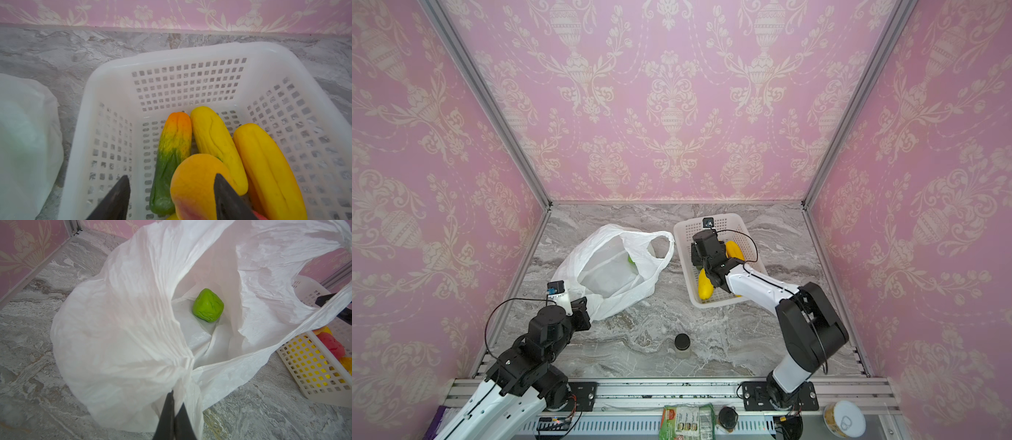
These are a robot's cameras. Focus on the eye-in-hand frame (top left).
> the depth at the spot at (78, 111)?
About 10.4 inches.
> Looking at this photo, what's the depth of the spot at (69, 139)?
Maybe 9.5 inches.
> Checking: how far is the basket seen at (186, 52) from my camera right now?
That's 7.4 inches.
